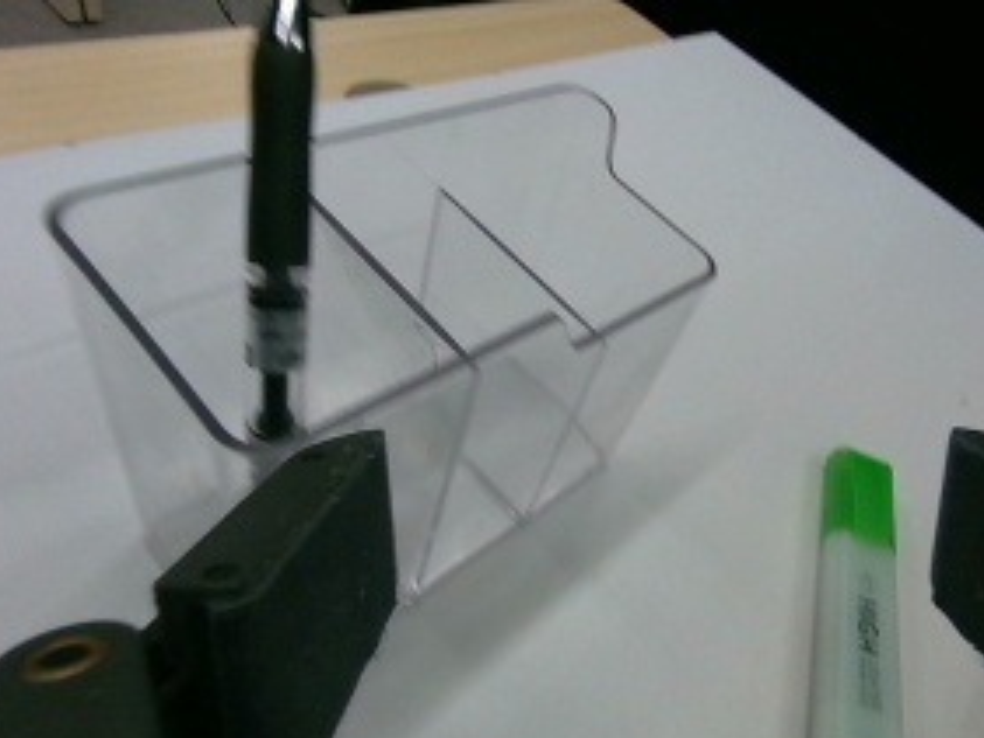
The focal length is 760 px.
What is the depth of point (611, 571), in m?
0.230
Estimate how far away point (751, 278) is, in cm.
35.1
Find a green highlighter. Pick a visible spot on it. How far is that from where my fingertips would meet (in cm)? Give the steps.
Where the fingertips would meet: pixel (670, 470), depth ≈ 11.4 cm
Green highlighter: pixel (856, 732), depth ≈ 20.5 cm
Ahead = object depth - fingertip depth = 20.5 - 11.4 = 9.1 cm
Right of the fingertips ≈ 5.8 cm
Down from the fingertips ≈ 7.7 cm
Distance = √(ahead² + right² + down²) = √(9.1² + 5.8² + 7.7²) = 13.3 cm
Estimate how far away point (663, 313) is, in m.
0.181
